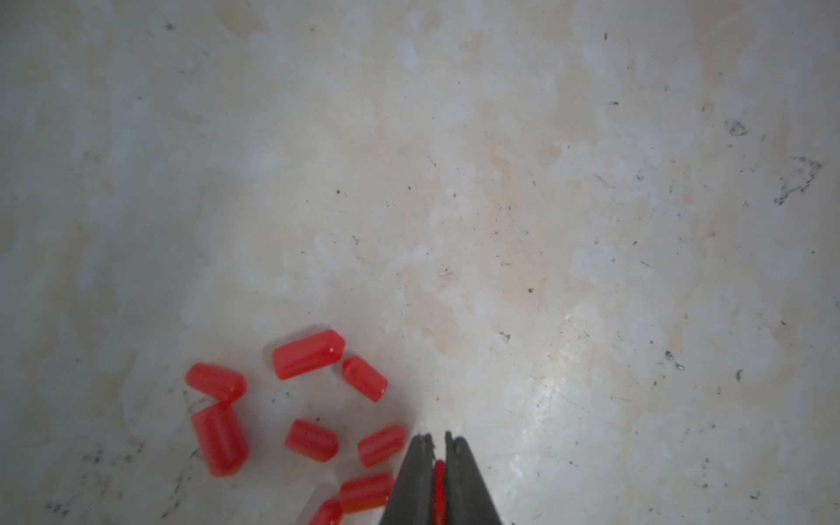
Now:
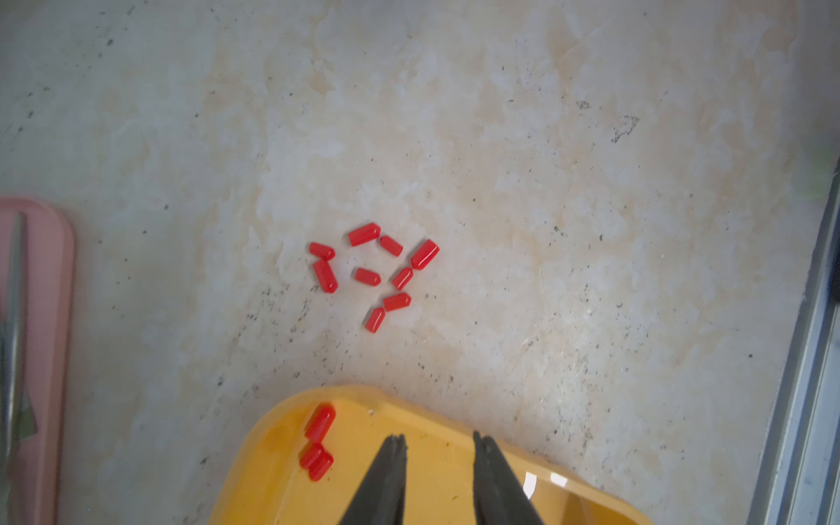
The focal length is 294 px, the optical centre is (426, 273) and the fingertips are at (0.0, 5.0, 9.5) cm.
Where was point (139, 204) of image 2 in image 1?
out of view
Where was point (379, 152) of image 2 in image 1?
[354, 177]
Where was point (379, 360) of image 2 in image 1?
out of view
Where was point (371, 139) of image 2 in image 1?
[339, 148]
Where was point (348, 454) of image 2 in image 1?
out of view
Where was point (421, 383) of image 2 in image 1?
out of view
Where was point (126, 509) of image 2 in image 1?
out of view
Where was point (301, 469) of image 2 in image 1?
out of view
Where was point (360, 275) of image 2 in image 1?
[298, 435]
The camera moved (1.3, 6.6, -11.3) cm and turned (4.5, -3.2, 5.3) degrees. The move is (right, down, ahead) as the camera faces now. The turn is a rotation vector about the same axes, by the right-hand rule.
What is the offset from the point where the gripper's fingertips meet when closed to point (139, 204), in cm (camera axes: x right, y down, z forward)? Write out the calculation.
Same point in image 1: out of view, so can't triangulate
Estimated depth ≈ 21.8 cm
Right of the camera ≈ -21.4 cm
Down from the camera ≈ -4.8 cm
From the fingertips = (right, down, depth) - fingertips = (-21.4, -4.8, 21.8) - (0.0, 5.0, 9.5) = (-21.4, -9.8, 12.3) cm
Between the fingers? no
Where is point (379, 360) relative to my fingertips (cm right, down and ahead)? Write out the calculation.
Same point in image 1: out of view, so can't triangulate
Estimated depth ≈ 21.4 cm
Right of the camera ≈ -3.4 cm
Down from the camera ≈ 6.0 cm
From the fingertips = (right, down, depth) - fingertips = (-3.4, 6.0, 21.4) - (0.0, 5.0, 9.5) = (-3.4, 1.0, 11.9) cm
Between the fingers? no
